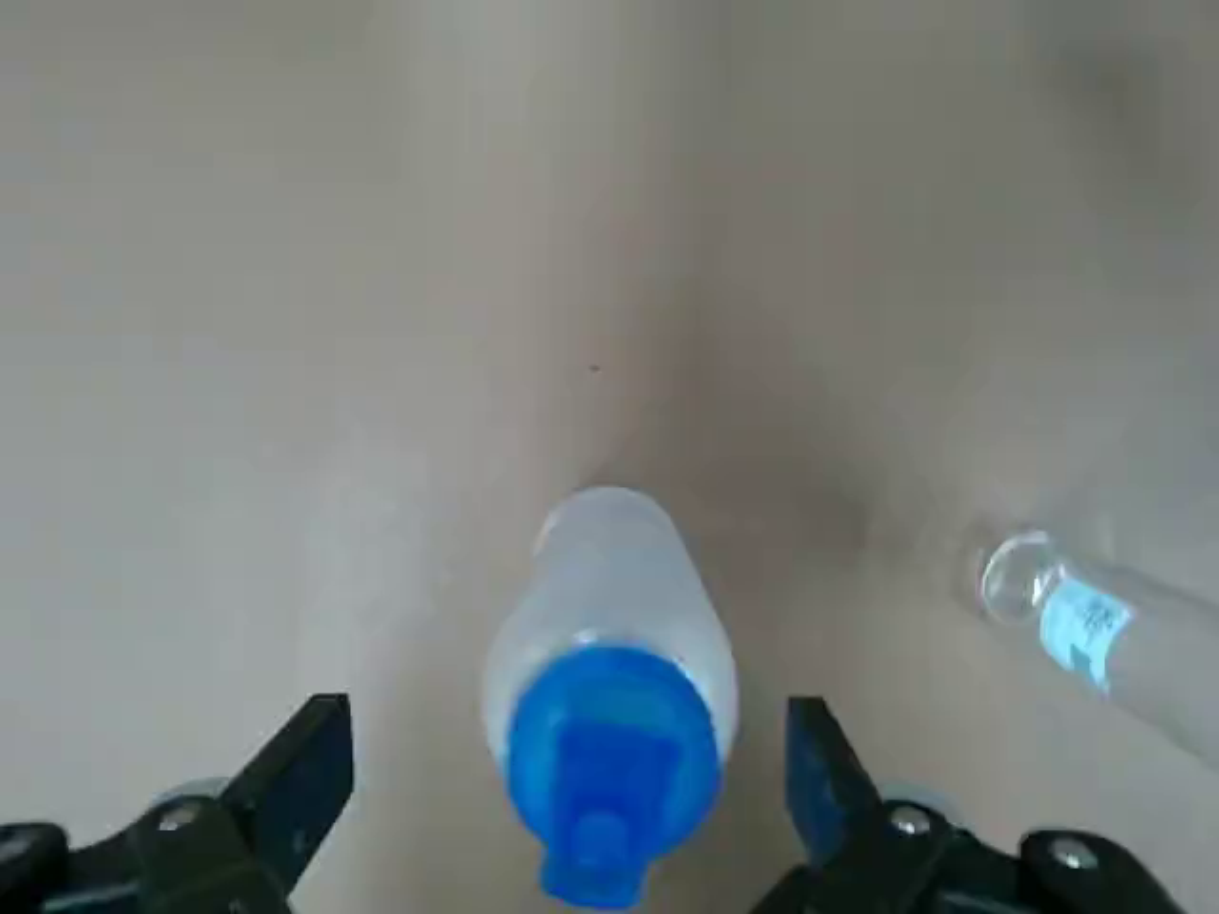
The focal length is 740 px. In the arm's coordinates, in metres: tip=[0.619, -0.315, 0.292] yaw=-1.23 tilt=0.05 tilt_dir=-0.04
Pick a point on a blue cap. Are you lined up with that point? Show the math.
Blue cap: at (610, 764)
Going straight down, the gripper lands at: (577, 680)
Error right in the image ≈ 0.008 m
Error up in the image ≈ -0.011 m
Image right, in the arm's axes = (cos(yaw), sin(yaw)) = (cos(-1.23), sin(-1.23)) = (0.334, -0.942)
Image up, in the arm's axes = (-sin(yaw), cos(yaw)) = (0.942, 0.334)
Move = error right × image right + error up × image up = 0.008 × (0.334, -0.942) + (-0.011) × (0.942, 0.334) = (-0.008, -0.011) m
Goal = tip + move = (0.619, -0.315) + (-0.008, -0.011) = (0.611, -0.326) m
Length of the move = √((-0.008)² + (-0.011)²) = 0.014 m
Lined up (within 0.02 m)? 0.014 < 0.02, so yes
